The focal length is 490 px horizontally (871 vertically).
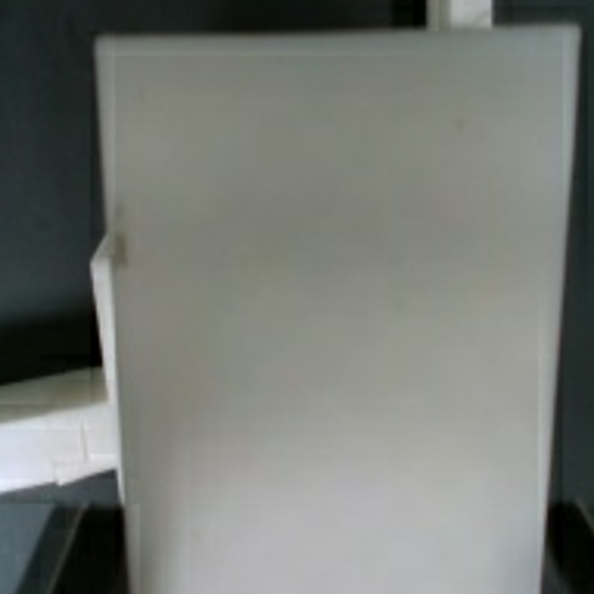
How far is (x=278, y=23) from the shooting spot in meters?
0.244

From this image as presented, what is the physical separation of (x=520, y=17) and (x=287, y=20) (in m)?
0.122

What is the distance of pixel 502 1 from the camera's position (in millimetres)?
254

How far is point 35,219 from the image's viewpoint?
24.7 cm

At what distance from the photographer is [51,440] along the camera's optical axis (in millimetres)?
231

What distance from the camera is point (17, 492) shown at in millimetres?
265

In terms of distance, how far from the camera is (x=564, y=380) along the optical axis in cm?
29.4

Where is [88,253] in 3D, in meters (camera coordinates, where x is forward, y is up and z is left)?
(0.252, 0.013, 0.107)

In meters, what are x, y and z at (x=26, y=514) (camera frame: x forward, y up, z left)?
(0.268, -0.066, 0.146)

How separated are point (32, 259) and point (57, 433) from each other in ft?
0.181

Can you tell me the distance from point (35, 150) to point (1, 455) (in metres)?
0.083

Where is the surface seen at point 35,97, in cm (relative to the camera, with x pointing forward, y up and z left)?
(23.8, 5.5, 12.7)

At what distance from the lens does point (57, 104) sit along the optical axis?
23.9 centimetres

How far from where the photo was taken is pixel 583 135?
270 mm

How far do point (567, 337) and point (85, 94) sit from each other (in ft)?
0.903

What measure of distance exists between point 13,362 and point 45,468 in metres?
0.046

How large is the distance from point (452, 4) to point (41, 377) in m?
0.226

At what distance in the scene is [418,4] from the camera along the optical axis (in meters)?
0.250
